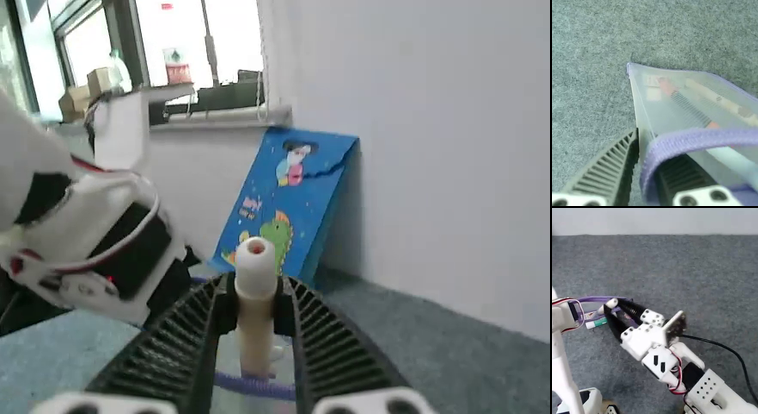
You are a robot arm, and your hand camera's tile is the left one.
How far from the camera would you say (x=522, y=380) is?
37.4cm

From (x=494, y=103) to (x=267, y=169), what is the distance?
1.141 feet

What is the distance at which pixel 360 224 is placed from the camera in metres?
0.581

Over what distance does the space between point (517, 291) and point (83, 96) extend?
1774mm

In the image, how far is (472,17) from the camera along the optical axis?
405 millimetres

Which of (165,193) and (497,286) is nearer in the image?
(497,286)

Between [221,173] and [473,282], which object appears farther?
[221,173]

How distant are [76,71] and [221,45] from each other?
1464 millimetres

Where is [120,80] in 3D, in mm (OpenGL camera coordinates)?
(-618, 481, -1480)

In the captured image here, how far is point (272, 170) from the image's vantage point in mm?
637

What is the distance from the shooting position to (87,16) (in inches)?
66.70

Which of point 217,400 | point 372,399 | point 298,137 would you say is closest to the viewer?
point 372,399

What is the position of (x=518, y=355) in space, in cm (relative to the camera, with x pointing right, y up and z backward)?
(24.8, -15.5, -40.9)

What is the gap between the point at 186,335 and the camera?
95 mm

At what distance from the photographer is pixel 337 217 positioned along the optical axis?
0.613m

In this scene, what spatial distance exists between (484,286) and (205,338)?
454 millimetres

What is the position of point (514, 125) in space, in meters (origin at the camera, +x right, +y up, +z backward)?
(0.238, 0.084, -0.400)

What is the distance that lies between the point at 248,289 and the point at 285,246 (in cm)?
44.3

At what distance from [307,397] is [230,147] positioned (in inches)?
29.12

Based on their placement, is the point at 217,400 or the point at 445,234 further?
the point at 445,234

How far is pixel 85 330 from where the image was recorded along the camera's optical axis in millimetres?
529

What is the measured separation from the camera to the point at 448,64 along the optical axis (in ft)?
1.426

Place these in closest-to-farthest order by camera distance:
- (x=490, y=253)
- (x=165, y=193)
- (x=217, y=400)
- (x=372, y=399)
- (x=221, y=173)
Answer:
1. (x=372, y=399)
2. (x=217, y=400)
3. (x=490, y=253)
4. (x=221, y=173)
5. (x=165, y=193)
